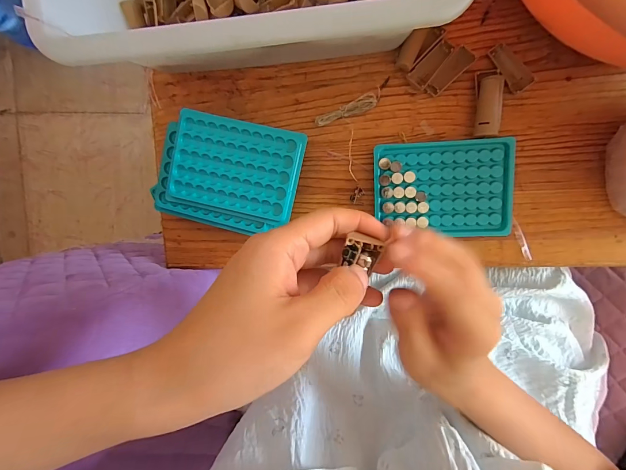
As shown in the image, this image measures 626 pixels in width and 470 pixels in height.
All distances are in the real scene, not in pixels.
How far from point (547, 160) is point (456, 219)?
0.102m

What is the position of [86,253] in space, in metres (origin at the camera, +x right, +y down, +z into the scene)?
(-0.296, 0.024, 0.420)

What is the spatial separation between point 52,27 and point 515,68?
0.392 metres

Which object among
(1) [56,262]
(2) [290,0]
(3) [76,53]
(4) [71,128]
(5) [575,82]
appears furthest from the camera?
(4) [71,128]

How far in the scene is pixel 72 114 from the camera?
911 mm

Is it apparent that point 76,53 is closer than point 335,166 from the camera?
Yes

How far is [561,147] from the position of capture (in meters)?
0.313

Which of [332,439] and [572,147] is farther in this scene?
[572,147]

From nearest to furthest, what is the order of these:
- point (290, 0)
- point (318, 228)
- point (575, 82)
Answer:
point (318, 228) → point (290, 0) → point (575, 82)

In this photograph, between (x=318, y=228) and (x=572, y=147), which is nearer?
(x=318, y=228)

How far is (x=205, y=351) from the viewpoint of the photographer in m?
0.129

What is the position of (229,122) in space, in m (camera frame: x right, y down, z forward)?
(-0.081, -0.110, 0.315)

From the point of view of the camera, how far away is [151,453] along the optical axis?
30.4 cm

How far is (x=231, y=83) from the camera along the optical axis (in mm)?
346

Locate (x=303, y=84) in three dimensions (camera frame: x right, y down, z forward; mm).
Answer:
(-10, -159, 339)

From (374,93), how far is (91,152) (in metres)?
0.914

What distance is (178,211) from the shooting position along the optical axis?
1.101 ft

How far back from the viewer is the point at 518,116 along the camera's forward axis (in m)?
0.314

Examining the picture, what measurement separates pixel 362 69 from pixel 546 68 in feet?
0.573

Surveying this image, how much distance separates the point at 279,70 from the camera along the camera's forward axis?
0.338 m

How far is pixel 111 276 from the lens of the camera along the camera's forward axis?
1.047 ft

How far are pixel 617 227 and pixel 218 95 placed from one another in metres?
0.428

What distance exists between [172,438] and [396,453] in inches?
9.07
